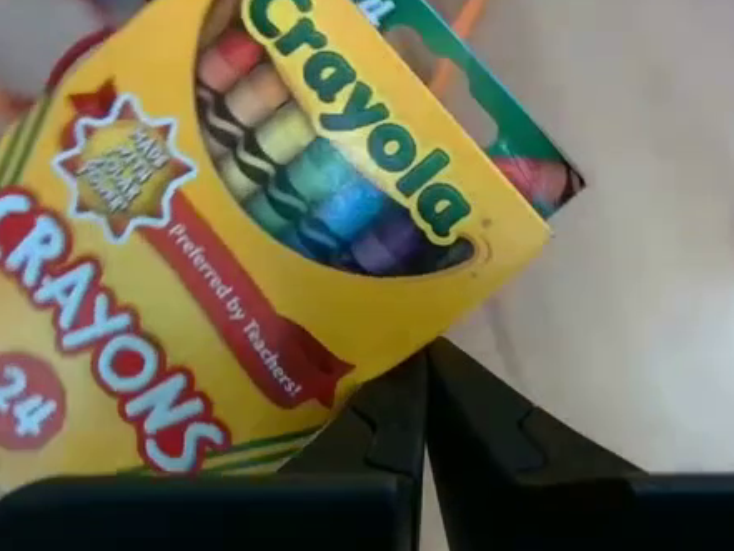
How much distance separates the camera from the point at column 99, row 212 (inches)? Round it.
approximately 3 inches

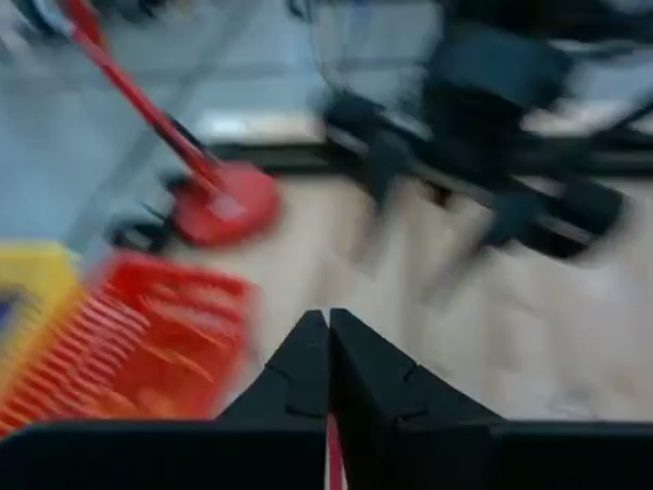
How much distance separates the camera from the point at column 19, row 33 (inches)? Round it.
approximately 146 inches

